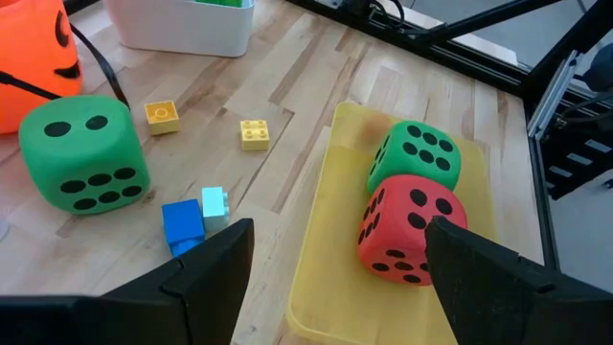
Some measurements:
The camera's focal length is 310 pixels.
Query: Are the fingers to the left of the yellow tray at [350, 308]? Yes or no?
Result: yes
Query: one word, left or right: which side of the white bin at [169, 25] is the yellow tray at [350, 308] on in the picture?
Result: right
Query: If the robot picked up the yellow tray at [350, 308], which way would it have to carry it in the image to reach the dice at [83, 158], down or up?
Result: up
